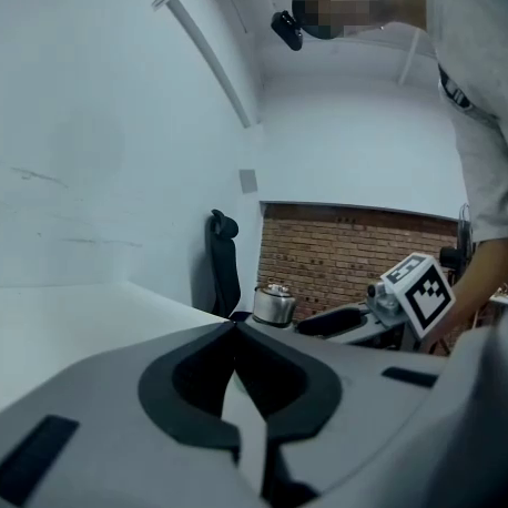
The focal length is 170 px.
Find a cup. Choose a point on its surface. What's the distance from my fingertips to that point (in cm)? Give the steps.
Where the fingertips would meet: pixel (245, 316), depth ≈ 11.0 cm
Cup: pixel (273, 304), depth ≈ 18.5 cm
Ahead = object depth − fingertip depth = 18.5 − 11.0 = 7.5 cm
Right of the fingertips ≈ 3.8 cm
Down from the fingertips ≈ 2.3 cm
Distance = √(ahead² + right² + down²) = √(7.5² + 3.8² + 2.3²) = 8.7 cm
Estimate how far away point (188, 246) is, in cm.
91.8
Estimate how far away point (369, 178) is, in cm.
122.4
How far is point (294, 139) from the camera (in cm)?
150.3
